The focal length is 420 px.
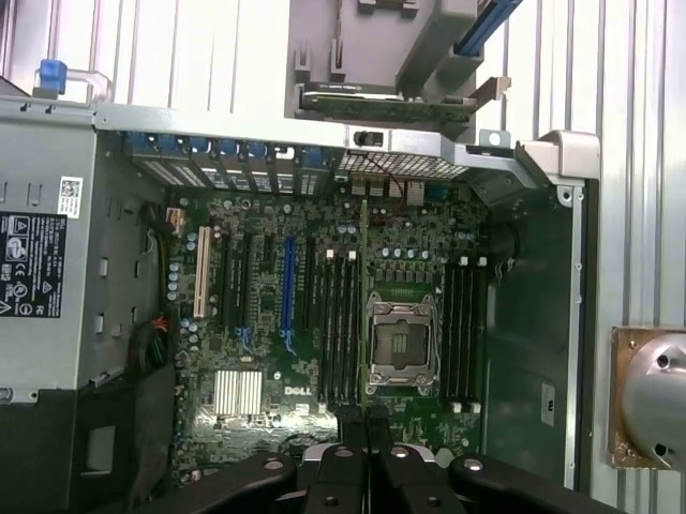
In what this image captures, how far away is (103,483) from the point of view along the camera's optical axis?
270 millimetres

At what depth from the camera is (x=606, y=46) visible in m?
0.49

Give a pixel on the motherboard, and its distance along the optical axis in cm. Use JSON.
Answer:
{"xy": [268, 321], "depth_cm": 41.1}

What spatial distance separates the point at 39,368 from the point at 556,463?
35.3 cm

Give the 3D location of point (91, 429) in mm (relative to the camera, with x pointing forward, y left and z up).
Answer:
(263, 158, -106)

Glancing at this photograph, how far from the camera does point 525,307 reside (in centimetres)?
36.8

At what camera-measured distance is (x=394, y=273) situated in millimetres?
423

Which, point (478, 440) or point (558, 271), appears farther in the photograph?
point (478, 440)

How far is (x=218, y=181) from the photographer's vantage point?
1.247 ft

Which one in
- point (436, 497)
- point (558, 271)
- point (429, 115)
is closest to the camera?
point (436, 497)

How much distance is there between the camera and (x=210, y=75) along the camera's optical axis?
43.2 cm

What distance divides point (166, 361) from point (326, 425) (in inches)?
6.40

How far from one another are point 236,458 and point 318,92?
348mm

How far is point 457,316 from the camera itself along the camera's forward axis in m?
0.43

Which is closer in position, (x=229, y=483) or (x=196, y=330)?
(x=229, y=483)

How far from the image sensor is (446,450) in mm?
425

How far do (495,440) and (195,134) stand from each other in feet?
1.24

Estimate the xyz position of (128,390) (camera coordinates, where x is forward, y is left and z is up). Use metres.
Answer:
(0.284, 0.145, -0.087)
